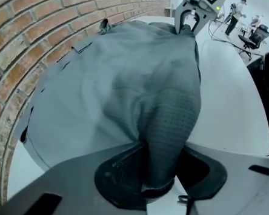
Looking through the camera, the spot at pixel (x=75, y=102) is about 141 millimeters away.
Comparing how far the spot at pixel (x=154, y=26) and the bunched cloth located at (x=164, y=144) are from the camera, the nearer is the bunched cloth located at (x=164, y=144).
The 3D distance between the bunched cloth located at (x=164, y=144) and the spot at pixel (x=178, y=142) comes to 13 millimeters.
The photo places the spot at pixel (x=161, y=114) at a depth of 88 millimeters.
